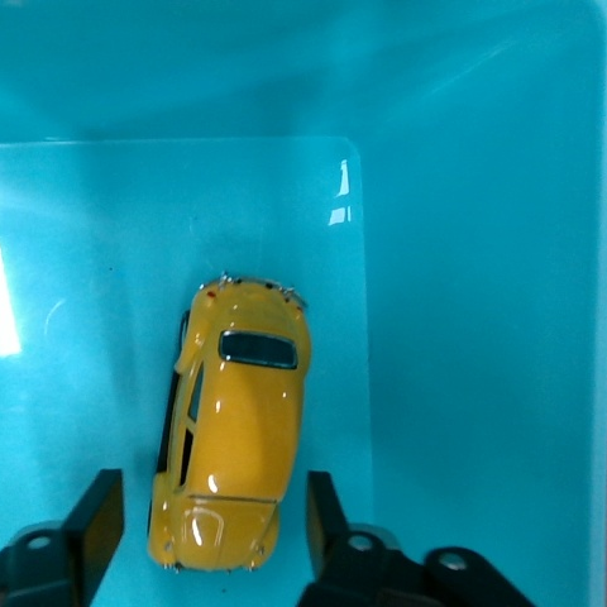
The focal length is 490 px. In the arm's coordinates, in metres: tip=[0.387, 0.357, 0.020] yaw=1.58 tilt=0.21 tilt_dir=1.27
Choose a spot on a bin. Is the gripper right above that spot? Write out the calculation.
Bin: at (495, 318)
Going straight down, the gripper lands at: (214, 494)
Error right in the image ~ 0.075 m
Error up in the image ~ 0.061 m
Image right, in the arm's axes = (cos(yaw), sin(yaw)) = (cos(1.58), sin(1.58)) = (-0.009, 1.000)
Image up, in the arm's axes = (-sin(yaw), cos(yaw)) = (-1.000, -0.009)
Move = error right * image right + error up * image up = 0.075 * (-0.009, 1.000) + 0.061 * (-1.000, -0.009) = (-0.062, 0.074) m
Target = tip + move = (0.387, 0.357) + (-0.062, 0.074) = (0.325, 0.431) m
Length of the move = sqrt((-0.062)**2 + 0.074**2) = 0.097 m
Lined up (within 0.02 m)? 0.097 >= 0.02, so no
